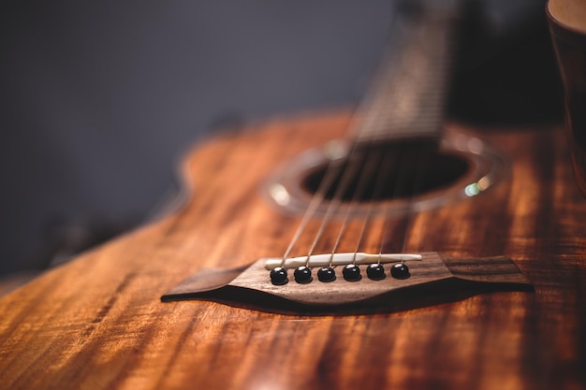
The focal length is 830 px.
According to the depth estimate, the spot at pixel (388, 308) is 13.8 inches from the camera.
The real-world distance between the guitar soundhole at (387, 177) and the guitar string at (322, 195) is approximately 2.0 inches.
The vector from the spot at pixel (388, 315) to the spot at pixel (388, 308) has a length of 0.2 inches.
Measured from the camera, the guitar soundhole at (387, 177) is 19.6 inches away.
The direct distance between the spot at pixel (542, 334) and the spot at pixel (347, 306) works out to 3.1 inches.
